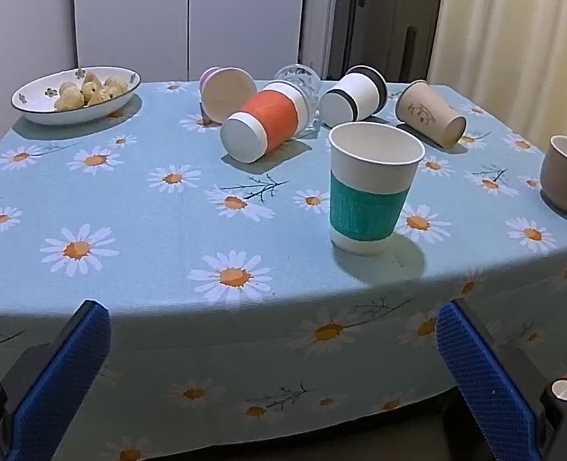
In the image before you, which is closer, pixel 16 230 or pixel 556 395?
pixel 556 395

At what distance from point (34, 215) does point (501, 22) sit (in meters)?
1.36

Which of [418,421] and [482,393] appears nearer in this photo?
[482,393]

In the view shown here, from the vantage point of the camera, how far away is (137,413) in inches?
13.44

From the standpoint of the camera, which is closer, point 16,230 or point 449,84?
point 16,230

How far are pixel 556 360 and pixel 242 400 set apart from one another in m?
0.46

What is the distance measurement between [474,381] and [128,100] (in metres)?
0.62

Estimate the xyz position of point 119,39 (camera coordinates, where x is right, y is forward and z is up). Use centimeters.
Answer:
(-70.9, 152.0, 80.9)

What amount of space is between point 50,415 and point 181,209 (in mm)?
304

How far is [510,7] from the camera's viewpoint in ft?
3.34

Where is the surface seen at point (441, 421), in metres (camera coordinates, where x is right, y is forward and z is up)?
(0.281, 0.638, -0.347)

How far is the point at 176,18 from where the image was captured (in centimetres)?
152.8

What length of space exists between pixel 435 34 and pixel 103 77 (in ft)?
3.92

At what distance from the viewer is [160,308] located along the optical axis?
27.3cm

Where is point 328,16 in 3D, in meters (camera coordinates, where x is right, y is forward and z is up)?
(0.187, 1.489, 0.864)

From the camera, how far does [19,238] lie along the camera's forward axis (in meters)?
0.31

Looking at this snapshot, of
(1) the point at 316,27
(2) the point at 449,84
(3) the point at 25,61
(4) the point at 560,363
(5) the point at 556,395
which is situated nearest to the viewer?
(5) the point at 556,395

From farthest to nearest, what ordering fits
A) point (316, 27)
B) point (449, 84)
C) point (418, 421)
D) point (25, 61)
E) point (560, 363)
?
point (316, 27) > point (449, 84) > point (25, 61) > point (418, 421) > point (560, 363)

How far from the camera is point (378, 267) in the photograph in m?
0.33

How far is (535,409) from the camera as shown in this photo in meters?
0.07

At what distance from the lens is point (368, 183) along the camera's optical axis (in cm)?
28.9

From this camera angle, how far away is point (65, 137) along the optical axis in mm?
469

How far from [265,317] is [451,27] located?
1374 millimetres
